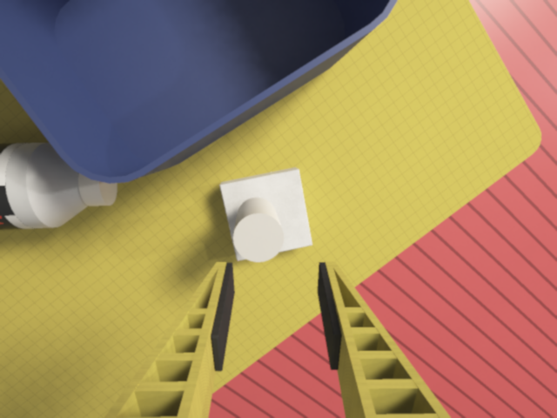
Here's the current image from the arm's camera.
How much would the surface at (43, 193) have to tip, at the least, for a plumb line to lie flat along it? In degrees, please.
about 56°
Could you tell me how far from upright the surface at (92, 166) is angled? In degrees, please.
about 0°
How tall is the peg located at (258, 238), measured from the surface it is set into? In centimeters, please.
about 5.8 cm
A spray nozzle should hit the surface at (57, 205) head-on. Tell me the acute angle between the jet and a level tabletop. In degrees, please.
about 45°
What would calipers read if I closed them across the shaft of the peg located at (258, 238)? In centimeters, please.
about 3.0 cm
